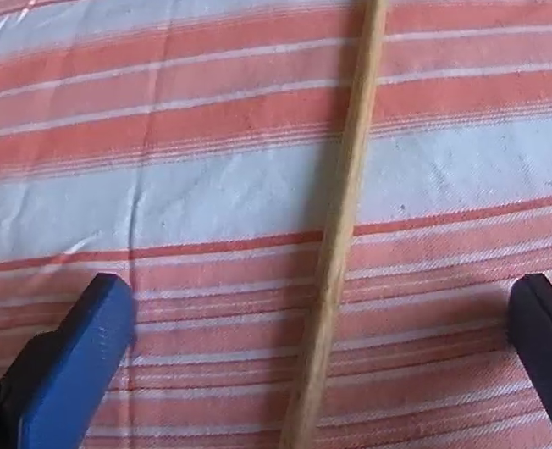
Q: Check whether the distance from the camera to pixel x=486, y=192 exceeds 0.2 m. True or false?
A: false
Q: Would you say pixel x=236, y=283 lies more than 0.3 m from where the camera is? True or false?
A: false
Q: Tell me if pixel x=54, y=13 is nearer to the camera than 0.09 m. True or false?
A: false
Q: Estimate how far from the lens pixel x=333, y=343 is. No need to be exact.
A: ~0.11 m
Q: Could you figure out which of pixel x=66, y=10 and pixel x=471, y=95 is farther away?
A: pixel x=66, y=10
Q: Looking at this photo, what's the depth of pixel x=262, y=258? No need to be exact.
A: ~0.12 m
